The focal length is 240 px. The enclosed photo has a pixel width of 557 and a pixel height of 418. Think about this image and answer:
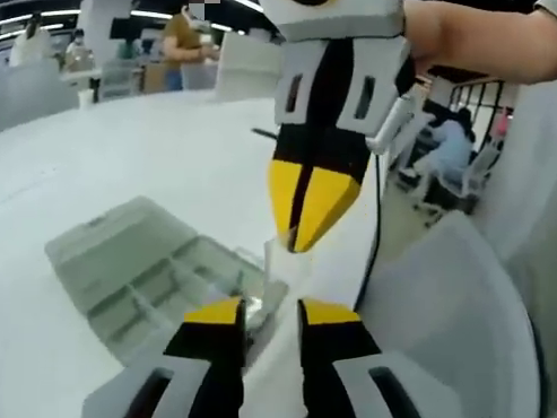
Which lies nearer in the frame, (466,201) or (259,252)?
(259,252)

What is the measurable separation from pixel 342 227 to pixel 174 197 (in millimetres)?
301

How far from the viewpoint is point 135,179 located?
393mm

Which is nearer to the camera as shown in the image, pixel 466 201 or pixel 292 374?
pixel 292 374

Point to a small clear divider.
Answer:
[272,263]

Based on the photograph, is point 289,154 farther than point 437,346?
No

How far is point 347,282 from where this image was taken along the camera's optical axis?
314 mm

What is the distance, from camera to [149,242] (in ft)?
0.884

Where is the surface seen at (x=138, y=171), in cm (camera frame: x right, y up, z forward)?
(-28.0, 7.3, 41.8)

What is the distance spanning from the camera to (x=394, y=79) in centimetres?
9.9

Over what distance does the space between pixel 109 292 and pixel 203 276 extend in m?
0.115

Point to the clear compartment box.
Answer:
(149, 273)

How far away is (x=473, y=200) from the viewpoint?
191.7 centimetres

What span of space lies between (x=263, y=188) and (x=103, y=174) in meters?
0.330

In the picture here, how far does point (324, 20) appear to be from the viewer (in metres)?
0.097

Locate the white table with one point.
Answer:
(19, 206)

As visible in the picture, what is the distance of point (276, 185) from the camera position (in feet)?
0.440

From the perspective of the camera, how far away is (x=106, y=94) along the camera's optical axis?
202.7 centimetres

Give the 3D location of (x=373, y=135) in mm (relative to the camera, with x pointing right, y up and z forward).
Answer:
(46, 35, 106)

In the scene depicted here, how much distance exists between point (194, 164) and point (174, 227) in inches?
9.86
